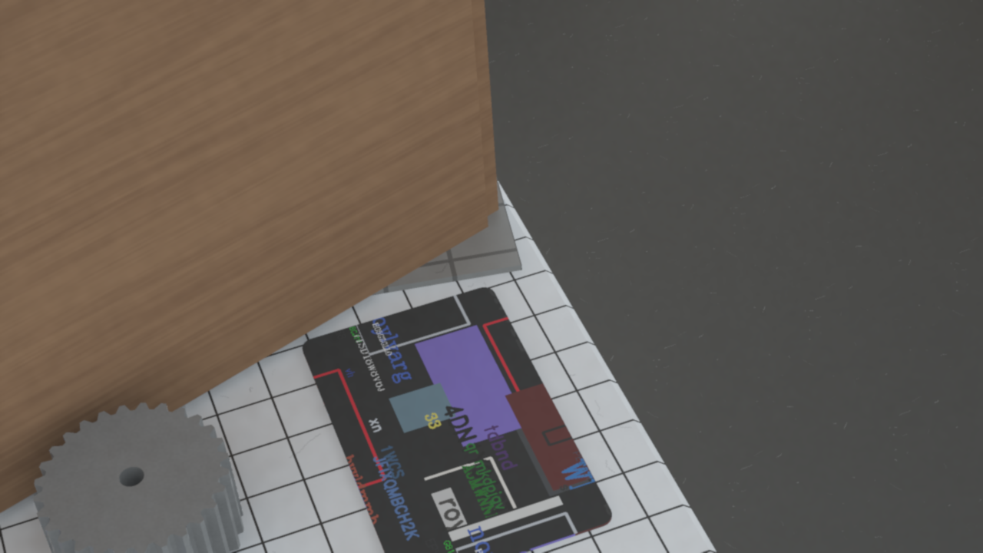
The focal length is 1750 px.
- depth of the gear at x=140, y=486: 15.9 inches.
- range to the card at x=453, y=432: 17.3 inches.
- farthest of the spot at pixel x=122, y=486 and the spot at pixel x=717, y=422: The spot at pixel x=717, y=422.
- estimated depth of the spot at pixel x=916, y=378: 66.1 inches.
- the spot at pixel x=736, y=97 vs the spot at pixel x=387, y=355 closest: The spot at pixel x=387, y=355.
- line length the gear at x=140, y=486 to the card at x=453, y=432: 3.1 inches.
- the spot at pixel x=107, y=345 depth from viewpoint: 16.5 inches.
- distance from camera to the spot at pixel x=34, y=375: 16.1 inches.
